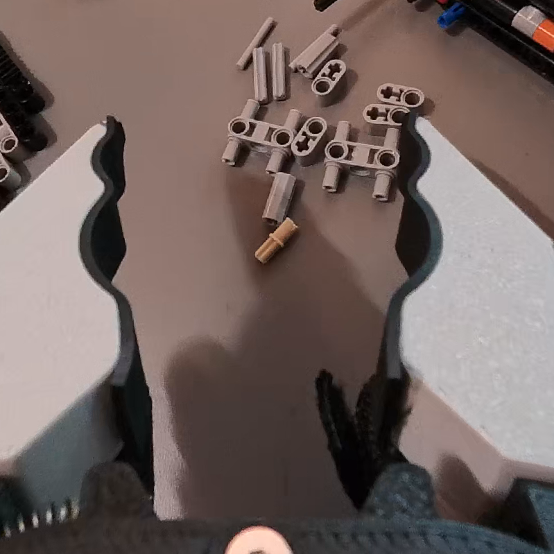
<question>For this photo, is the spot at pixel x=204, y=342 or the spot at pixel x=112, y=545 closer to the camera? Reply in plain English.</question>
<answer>The nearer one is the spot at pixel x=112, y=545.</answer>
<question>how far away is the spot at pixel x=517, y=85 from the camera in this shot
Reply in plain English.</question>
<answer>Roughly 17.8cm.</answer>
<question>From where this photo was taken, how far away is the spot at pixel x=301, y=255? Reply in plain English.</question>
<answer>Around 17.4cm.</answer>
